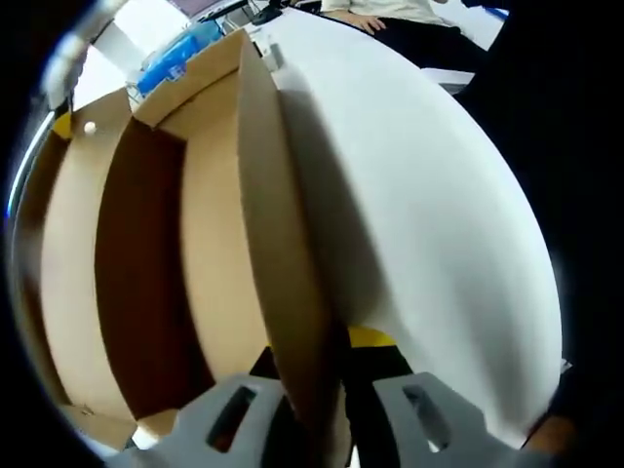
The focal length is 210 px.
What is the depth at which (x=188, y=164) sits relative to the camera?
0.17 meters

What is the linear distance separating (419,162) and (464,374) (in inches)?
6.39

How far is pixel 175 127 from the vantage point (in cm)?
16.4

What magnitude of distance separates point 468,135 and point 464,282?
12.3 centimetres

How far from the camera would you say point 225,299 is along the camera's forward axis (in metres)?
0.14

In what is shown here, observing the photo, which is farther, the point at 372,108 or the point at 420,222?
the point at 372,108

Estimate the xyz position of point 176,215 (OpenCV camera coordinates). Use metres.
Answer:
(-0.148, -0.020, 0.163)

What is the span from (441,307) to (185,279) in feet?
0.67

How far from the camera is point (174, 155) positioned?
0.558ft

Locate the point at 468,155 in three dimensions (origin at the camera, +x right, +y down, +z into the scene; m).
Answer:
(0.114, -0.065, 0.128)

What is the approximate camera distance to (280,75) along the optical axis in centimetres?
19.2

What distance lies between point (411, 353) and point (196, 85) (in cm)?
30.0

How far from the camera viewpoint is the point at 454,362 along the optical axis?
0.10 metres

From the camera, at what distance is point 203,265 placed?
148 millimetres

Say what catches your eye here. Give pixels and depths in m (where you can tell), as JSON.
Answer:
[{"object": "shoe box", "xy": [210, 244], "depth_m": 0.149}, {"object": "white table", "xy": [430, 223], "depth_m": 0.126}, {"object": "seated person", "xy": [390, 15]}]

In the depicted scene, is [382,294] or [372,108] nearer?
[382,294]

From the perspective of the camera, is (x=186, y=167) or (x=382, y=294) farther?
(x=186, y=167)

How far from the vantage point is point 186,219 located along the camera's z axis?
15.9 cm
